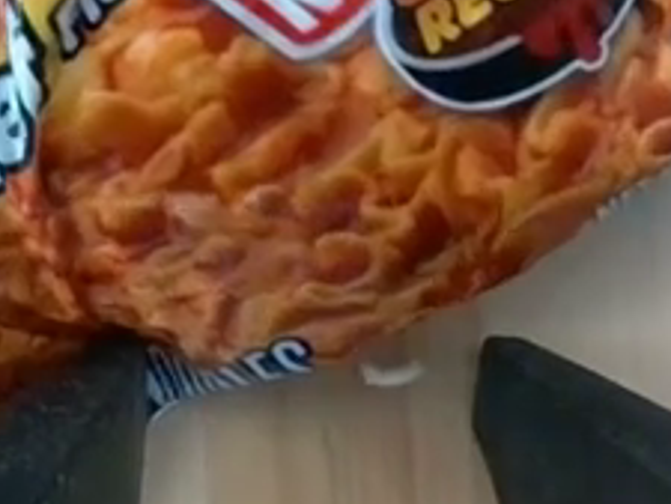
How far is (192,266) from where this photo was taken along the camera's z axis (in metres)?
0.08

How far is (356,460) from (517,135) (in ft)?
0.15

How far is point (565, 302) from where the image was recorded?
10.9 centimetres

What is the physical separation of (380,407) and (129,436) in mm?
29

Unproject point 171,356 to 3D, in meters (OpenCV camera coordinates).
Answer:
(-0.016, 0.010, 0.092)

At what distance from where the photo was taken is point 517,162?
3.18 inches

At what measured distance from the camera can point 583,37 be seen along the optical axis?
78 millimetres

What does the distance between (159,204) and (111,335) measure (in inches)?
0.72

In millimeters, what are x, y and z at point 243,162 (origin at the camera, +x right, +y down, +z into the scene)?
(-7, -7, 75)

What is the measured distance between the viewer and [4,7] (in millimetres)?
68

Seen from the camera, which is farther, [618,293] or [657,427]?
[618,293]

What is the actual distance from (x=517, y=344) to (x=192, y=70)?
5.0 centimetres

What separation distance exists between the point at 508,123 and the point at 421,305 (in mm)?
18

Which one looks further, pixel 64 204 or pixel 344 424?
pixel 344 424

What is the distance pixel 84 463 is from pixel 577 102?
0.05m

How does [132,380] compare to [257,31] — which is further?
[132,380]

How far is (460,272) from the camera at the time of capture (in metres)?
0.09

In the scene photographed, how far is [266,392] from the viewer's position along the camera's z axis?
10.8 centimetres

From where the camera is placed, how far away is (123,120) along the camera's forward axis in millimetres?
73

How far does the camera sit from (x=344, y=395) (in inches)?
4.25

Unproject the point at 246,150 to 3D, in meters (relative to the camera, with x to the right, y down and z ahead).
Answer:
(-0.007, -0.008, 0.075)
